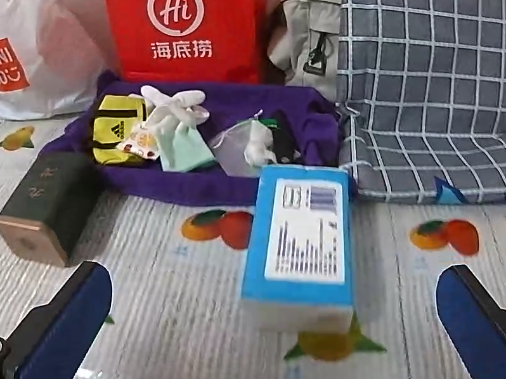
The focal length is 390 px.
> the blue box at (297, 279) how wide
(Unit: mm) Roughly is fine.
Somewhere near 87 mm.
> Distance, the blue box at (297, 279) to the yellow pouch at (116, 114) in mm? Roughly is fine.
The distance is about 338 mm.
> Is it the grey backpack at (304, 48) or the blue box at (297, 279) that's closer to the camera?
Going with the blue box.
